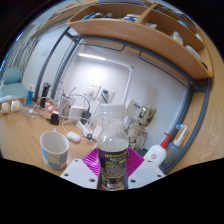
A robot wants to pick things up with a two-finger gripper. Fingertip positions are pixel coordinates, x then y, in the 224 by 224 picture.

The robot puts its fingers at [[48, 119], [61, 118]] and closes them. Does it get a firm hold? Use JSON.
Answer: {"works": false, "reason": "blocked"}

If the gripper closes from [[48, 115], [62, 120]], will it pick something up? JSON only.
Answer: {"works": true}

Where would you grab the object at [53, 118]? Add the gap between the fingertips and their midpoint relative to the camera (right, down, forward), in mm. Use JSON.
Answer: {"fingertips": [[47, 116], [62, 120]], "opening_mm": 80, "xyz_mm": [-278, 34, 354]}

